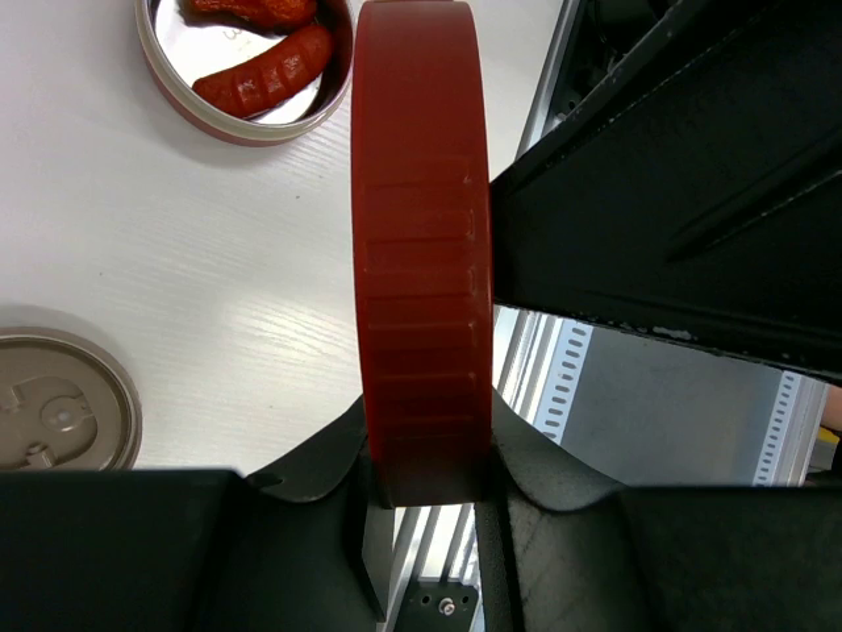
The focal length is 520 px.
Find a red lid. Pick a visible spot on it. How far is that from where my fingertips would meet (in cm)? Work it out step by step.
Where the fingertips would meet: pixel (430, 383), depth ≈ 14.9 cm
Red lid: pixel (419, 157), depth ≈ 7.5 cm
Ahead = object depth - fingertip depth = 7.5 - 14.9 = -7.4 cm
Right of the fingertips ≈ -0.2 cm
Down from the fingertips ≈ -4.2 cm
Distance = √(ahead² + right² + down²) = √((-7.4)² + (-0.2)² + (-4.2)²) = 8.5 cm
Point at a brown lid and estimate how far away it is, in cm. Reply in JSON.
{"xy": [69, 400], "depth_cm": 29.1}
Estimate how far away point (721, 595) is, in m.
0.029
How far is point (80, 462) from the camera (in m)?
0.296
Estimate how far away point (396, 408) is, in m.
0.080
